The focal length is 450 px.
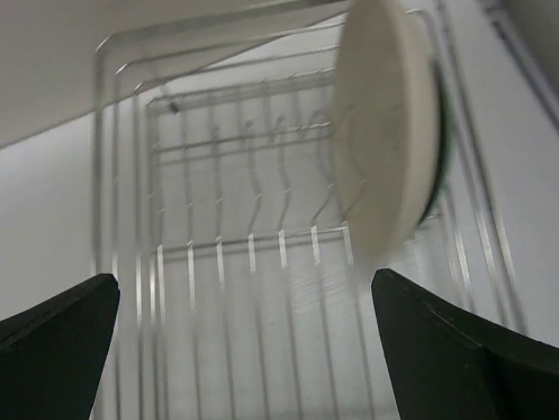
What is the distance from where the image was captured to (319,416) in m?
0.393

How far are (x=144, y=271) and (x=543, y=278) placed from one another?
380 millimetres

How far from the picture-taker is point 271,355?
0.413 metres

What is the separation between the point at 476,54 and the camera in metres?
0.482

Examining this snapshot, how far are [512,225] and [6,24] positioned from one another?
1.611 ft

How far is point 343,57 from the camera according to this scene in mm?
372

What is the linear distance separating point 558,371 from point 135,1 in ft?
1.425

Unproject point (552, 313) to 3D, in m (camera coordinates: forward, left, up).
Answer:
(0.399, -0.242, -0.092)

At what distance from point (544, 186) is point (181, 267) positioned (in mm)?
363

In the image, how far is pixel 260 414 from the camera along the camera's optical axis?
39.9 cm

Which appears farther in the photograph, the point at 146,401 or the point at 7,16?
the point at 146,401

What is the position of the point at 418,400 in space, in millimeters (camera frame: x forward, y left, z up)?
(107, -34, -46)

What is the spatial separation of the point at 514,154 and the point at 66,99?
47.2cm

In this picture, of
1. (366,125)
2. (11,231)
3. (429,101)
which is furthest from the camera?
(11,231)

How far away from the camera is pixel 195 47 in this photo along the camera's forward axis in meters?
0.482

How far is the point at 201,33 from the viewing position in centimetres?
46.7

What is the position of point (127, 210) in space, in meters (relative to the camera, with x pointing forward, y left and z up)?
(0.472, 0.164, 0.000)

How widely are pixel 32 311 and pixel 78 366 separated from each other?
2.1 centimetres

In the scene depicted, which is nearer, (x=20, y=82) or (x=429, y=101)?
(x=429, y=101)

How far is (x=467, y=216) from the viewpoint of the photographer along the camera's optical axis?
43.3 cm

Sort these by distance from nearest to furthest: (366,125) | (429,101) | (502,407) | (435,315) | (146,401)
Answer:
1. (502,407)
2. (435,315)
3. (429,101)
4. (366,125)
5. (146,401)

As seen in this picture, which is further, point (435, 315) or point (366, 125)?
point (366, 125)

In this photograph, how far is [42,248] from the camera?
46.9cm
